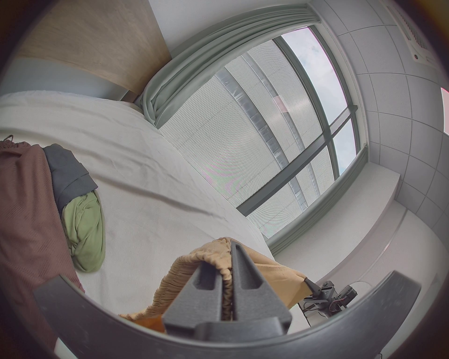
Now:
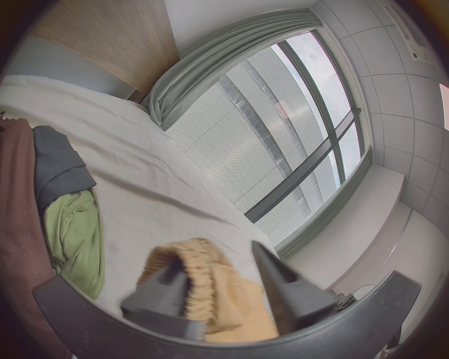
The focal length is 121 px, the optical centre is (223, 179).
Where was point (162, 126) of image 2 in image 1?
[155, 124]
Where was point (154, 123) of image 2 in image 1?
[148, 121]
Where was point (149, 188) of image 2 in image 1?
[140, 186]
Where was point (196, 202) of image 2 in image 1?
[183, 197]
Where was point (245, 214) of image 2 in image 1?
[237, 207]
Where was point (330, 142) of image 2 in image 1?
[324, 138]
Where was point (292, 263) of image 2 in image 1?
[283, 256]
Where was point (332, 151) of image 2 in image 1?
[326, 147]
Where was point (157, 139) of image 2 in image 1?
[150, 139]
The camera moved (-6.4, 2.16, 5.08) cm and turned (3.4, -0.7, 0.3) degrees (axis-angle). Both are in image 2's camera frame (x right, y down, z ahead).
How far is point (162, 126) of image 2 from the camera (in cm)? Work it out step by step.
Match in image 1: (155, 124)
Lens distortion: too large to triangulate
Estimated depth ≈ 87.4 cm
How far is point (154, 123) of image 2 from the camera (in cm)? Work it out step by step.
Match in image 1: (148, 121)
Lens distortion: too large to triangulate
Estimated depth ≈ 78.2 cm
